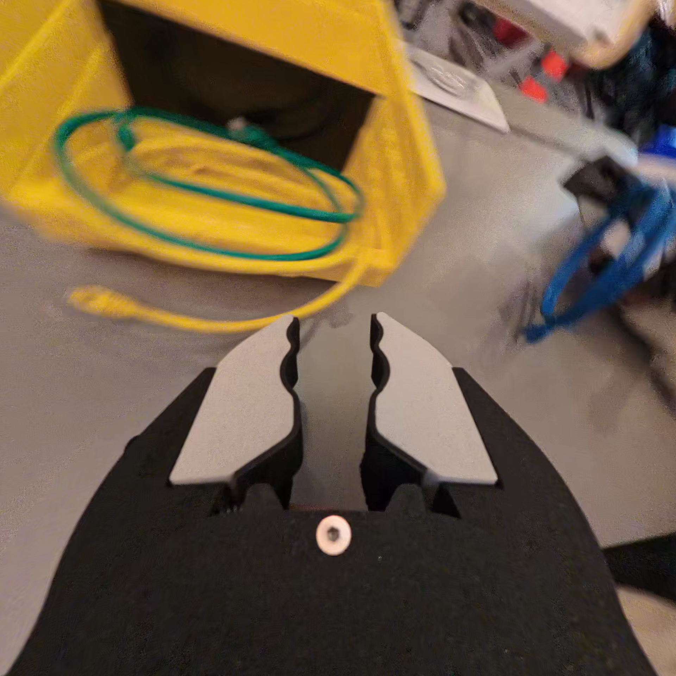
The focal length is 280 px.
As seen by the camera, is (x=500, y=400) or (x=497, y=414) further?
(x=500, y=400)

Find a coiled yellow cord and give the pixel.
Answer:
(226,325)

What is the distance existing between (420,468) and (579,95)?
17.617 ft

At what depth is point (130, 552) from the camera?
5.0 cm

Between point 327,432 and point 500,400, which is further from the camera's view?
point 500,400

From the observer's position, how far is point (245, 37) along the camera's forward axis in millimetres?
288

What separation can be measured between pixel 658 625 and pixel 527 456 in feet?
1.193

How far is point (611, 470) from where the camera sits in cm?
25.1

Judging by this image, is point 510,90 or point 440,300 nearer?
point 440,300

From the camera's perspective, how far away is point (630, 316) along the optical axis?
333 mm

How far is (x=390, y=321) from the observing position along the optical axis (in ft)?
0.385

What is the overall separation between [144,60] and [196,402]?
0.874ft

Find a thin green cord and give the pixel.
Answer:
(226,194)

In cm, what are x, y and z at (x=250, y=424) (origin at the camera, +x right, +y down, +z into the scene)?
(-2.3, 2.2, 7.3)

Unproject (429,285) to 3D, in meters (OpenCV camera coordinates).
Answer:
(0.087, -0.051, 0.271)

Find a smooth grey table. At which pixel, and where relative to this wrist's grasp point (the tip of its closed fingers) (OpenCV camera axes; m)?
(110, 402), offset (-0.121, 0.044, 0.009)

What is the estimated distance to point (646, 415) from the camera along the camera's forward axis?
0.299 meters

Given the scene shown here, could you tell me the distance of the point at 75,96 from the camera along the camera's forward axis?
16.9cm

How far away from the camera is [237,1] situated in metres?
0.267

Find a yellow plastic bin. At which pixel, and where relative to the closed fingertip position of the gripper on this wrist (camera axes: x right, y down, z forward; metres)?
[395, 153], offset (0.041, -0.119, 0.055)

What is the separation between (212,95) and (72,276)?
0.174 metres
